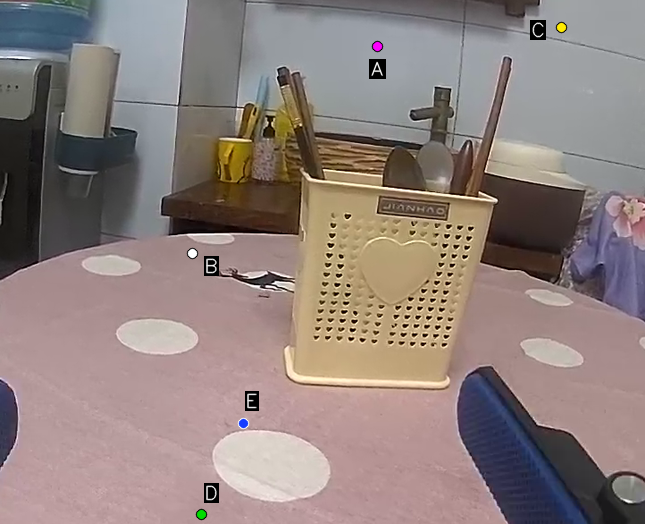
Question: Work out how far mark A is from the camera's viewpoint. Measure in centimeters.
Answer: 135.2 cm.

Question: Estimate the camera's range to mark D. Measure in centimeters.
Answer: 25.5 cm.

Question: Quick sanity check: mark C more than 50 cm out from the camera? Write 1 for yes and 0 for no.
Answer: 1

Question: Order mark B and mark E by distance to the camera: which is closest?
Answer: Mark E.

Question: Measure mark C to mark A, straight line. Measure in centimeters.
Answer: 51.4 cm.

